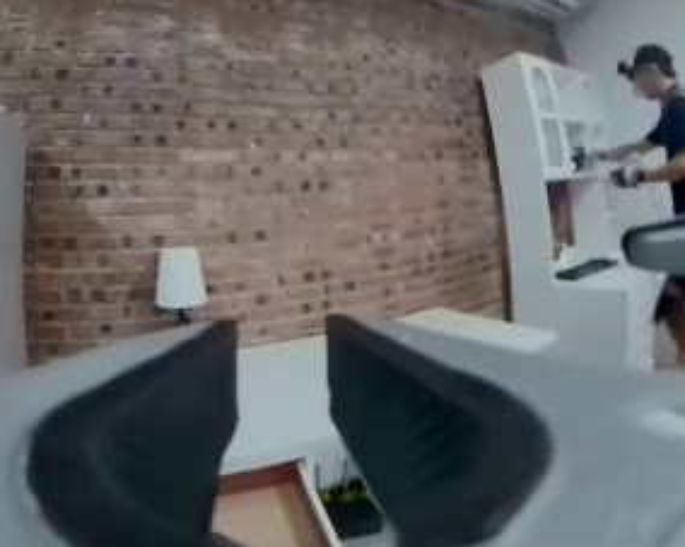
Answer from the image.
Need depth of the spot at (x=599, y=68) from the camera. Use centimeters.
about 219.4 centimeters
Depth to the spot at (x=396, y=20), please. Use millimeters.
about 1517 millimeters
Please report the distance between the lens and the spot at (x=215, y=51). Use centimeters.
about 110.9 centimeters
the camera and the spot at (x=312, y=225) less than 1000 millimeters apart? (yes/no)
no
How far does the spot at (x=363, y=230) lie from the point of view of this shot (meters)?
about 1.520 meters
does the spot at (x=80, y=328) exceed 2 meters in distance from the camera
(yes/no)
no
